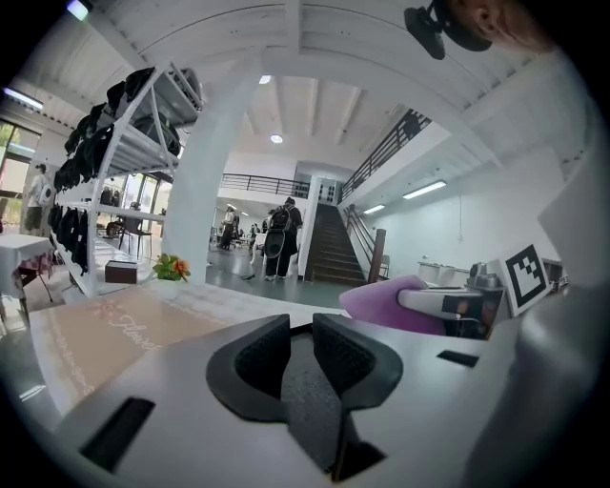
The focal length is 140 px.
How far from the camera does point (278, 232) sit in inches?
90.20

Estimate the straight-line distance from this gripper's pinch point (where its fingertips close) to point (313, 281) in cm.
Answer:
284.5

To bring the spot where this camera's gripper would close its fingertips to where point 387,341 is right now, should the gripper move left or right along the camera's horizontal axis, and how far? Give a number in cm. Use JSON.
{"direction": "right", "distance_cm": 3.4}

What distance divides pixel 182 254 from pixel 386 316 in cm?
102.0

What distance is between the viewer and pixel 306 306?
544 mm

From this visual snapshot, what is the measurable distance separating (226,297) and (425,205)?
13.098 ft

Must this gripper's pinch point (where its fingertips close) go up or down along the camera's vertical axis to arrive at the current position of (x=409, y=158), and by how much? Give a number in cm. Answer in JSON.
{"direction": "up", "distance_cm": 155.4}

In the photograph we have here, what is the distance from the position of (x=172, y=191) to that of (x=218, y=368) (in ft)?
3.526

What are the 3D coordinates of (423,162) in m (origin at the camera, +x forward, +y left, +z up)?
(1.782, -2.048, 1.378)

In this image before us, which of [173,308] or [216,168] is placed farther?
[216,168]

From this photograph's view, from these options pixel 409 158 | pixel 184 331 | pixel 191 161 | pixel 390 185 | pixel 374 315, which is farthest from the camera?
pixel 390 185

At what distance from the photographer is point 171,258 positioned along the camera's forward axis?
13.39 inches

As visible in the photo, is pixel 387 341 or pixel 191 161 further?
pixel 191 161

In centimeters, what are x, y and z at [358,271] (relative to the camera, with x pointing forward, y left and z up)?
(318.5, -134.1, -61.7)

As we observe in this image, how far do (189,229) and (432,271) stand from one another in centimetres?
342.9

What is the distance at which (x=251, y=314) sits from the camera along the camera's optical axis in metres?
0.409

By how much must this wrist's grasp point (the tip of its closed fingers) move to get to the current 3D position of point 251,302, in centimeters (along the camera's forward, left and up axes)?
(37.6, 18.8, -15.6)

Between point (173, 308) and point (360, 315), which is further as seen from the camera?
point (173, 308)

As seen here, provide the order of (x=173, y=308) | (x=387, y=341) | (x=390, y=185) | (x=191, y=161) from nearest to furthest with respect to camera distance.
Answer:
1. (x=387, y=341)
2. (x=173, y=308)
3. (x=191, y=161)
4. (x=390, y=185)

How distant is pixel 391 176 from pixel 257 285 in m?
3.308

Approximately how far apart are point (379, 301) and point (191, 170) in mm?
1092

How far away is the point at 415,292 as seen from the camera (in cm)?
14.5

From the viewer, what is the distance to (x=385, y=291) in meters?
0.181

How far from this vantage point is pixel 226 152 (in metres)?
0.883

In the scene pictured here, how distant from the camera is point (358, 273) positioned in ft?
10.249

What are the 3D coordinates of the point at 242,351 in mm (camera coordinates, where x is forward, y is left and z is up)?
(60, 30, -54)

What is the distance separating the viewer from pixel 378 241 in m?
2.797
